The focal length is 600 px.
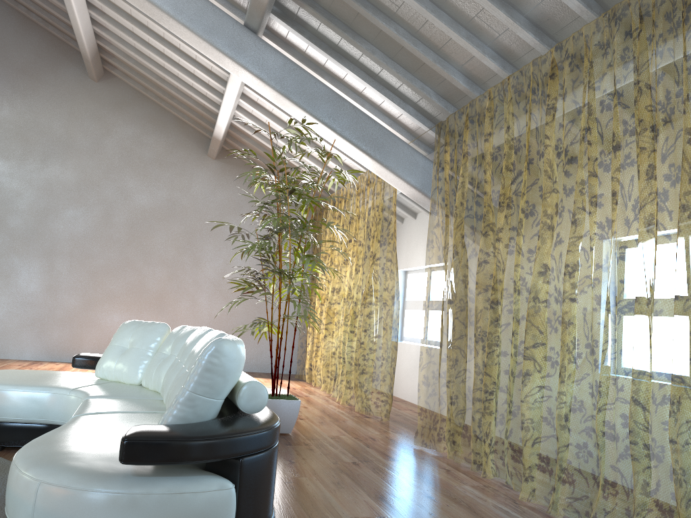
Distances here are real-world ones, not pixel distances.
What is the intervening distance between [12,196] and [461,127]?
720 cm

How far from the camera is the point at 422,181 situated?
17.2ft

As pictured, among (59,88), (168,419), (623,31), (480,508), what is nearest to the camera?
(168,419)

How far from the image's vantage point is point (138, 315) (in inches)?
344

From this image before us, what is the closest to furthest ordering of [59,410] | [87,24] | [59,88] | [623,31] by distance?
1. [59,410]
2. [87,24]
3. [623,31]
4. [59,88]

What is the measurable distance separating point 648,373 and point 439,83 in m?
8.39

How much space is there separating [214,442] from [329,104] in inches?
146

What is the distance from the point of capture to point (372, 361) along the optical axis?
1934 cm

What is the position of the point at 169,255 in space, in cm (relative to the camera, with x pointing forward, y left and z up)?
(892, 263, 5)

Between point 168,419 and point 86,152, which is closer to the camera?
point 168,419

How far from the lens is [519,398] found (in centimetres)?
895

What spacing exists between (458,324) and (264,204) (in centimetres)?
1090

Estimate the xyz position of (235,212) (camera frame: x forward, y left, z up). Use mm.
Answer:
(9255, 1706, 715)

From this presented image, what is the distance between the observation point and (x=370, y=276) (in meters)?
21.2

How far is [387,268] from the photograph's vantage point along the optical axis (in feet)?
58.0

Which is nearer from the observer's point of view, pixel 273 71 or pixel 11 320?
pixel 273 71

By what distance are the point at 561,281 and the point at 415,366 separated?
2.79m

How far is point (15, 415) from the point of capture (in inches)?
135

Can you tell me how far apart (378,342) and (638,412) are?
18.6 ft

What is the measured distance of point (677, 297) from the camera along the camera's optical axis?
10.1 m

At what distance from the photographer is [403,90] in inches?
199

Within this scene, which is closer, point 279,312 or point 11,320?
point 279,312

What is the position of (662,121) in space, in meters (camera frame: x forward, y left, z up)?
(7.79, -4.13, 1.80)
